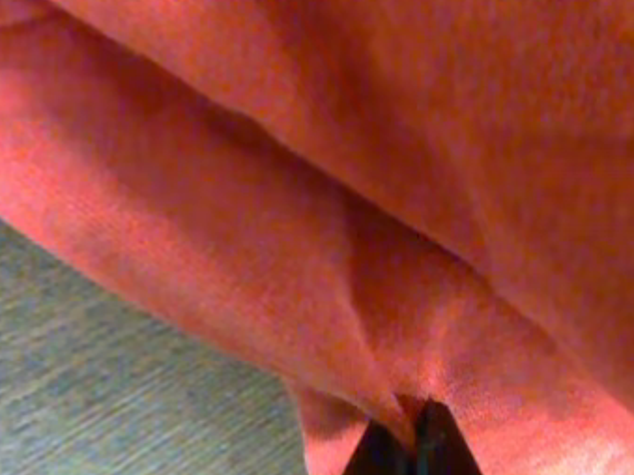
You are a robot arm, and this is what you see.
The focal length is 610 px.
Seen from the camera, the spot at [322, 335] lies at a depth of 3.8 inches.
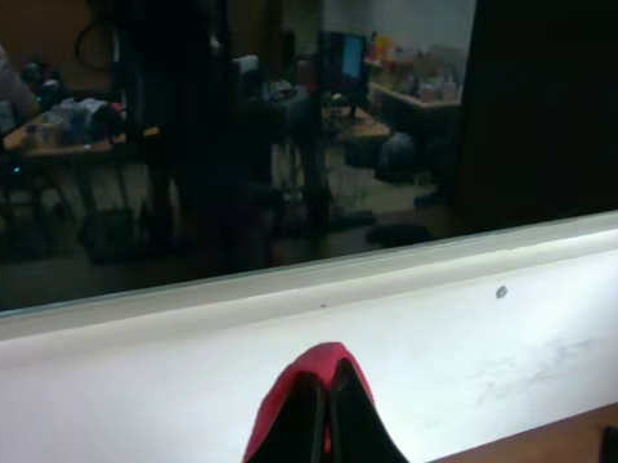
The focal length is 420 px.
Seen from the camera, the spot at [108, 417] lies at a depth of 17.8 inches.
